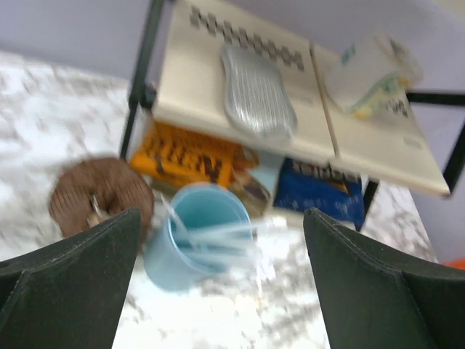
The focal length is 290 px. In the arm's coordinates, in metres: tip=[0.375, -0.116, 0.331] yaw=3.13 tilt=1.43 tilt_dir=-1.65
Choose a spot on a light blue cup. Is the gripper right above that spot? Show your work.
Light blue cup: pixel (204, 205)
Spot straight below the gripper: (130, 297)
Error right in the image: about 0.059 m
Error up in the image: about 0.103 m
Image right, in the arm's axes = (cos(yaw), sin(yaw)) = (cos(3.13), sin(3.13)) = (-1.000, 0.012)
Image up, in the arm's axes = (-sin(yaw), cos(yaw)) = (-0.012, -1.000)
Move = error right * image right + error up * image up = 0.059 * (-1.000, 0.012) + 0.103 * (-0.012, -1.000) = (-0.060, -0.102) m
New position = tip + move = (0.375, -0.116) + (-0.060, -0.102) = (0.315, -0.218) m
Length of the move = sqrt((-0.060)^2 + (-0.102)^2) = 0.118 m
Lined up (within 0.02 m)? 0.118 >= 0.02, so no
